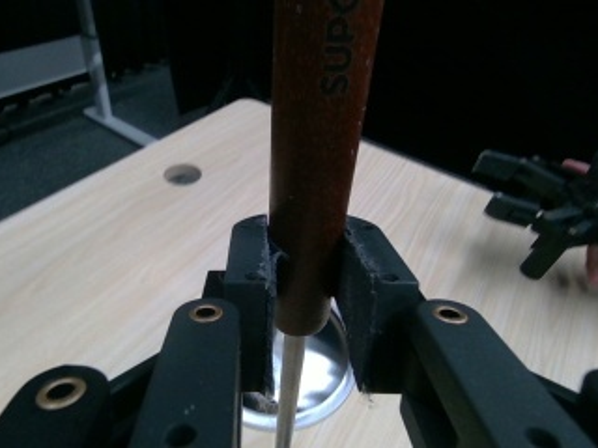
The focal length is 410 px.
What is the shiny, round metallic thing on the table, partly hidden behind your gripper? It looks like a shiny metal bowl or dish.
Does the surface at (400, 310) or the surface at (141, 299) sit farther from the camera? the surface at (141, 299)
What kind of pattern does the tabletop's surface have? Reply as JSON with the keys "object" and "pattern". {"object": "tabletop", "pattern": "light wood grain"}
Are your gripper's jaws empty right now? No, they aren't.
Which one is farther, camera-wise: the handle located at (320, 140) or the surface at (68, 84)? the surface at (68, 84)
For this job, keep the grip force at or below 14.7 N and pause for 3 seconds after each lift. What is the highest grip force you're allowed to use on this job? The highest grip force I'm allowed to use is 14.7 N.
